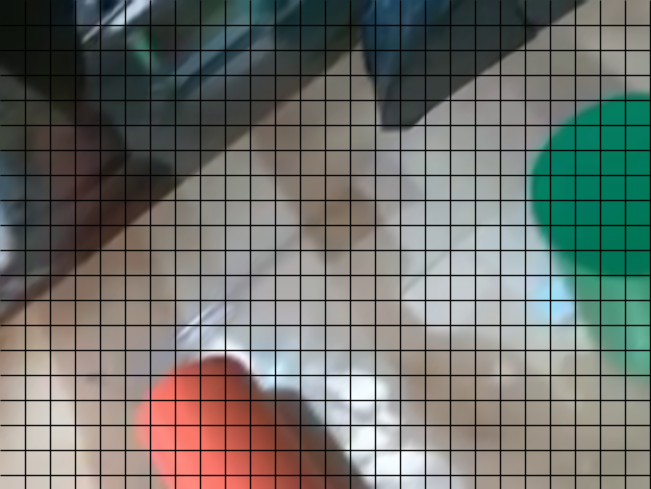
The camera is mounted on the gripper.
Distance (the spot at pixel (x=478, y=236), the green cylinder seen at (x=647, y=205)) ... 8.3 cm
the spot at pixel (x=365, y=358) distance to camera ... 19.1 cm
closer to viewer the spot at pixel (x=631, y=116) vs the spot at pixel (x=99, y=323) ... the spot at pixel (x=631, y=116)
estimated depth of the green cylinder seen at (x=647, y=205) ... 11.0 cm
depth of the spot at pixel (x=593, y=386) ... 16.8 cm
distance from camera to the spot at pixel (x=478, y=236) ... 19.2 cm
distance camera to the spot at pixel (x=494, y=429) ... 17.2 cm
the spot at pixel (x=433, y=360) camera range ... 18.4 cm
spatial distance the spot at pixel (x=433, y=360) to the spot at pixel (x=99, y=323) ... 10.5 cm
